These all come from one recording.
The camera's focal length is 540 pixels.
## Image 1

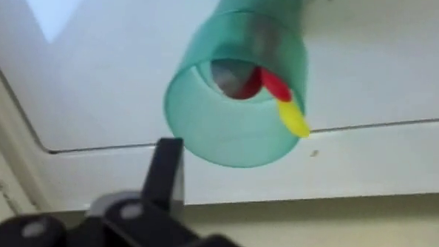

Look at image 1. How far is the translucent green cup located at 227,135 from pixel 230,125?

0.7 cm

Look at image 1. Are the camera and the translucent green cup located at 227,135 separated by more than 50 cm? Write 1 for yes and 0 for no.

0

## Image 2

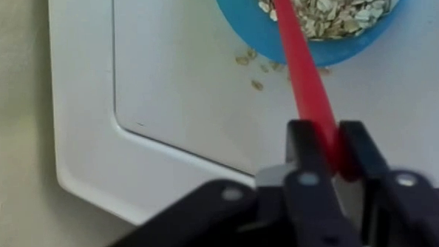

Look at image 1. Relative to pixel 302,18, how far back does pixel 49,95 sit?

11.0 cm

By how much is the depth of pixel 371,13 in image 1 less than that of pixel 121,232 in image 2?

31.2 cm

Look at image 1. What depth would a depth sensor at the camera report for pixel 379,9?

41.8 cm

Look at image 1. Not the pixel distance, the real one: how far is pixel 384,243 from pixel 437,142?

14.4 cm

